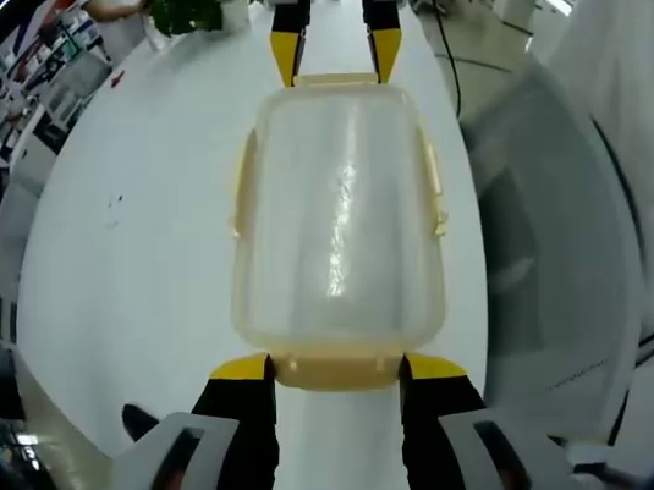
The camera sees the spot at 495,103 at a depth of 285 millimeters.
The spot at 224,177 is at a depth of 348 millimeters.
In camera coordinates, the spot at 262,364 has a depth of 97 millimeters.
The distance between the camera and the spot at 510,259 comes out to 272 millimeters.
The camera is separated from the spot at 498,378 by 228 millimeters.
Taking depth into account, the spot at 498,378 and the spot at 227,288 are 345 millimeters apart.
